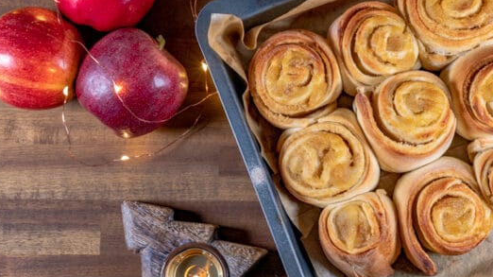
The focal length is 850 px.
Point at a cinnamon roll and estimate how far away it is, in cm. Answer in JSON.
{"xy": [440, 212], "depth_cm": 57.6}
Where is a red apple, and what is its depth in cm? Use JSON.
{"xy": [131, 82], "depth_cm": 61.3}
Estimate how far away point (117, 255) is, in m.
0.656
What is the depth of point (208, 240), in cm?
63.4
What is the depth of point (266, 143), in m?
0.598
